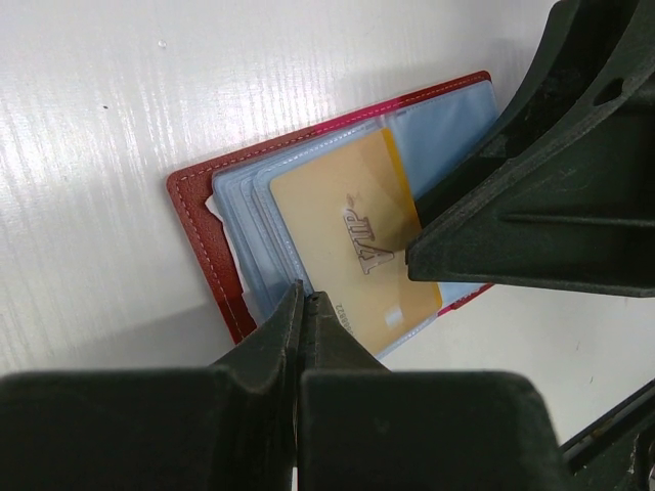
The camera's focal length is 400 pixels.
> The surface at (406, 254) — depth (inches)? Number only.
5.6
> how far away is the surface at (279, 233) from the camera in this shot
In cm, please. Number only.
14.6
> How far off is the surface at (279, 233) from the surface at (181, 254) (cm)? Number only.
3.5
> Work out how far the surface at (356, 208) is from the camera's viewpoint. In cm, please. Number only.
15.7
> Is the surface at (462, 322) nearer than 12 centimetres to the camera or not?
no
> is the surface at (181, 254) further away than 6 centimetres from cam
yes
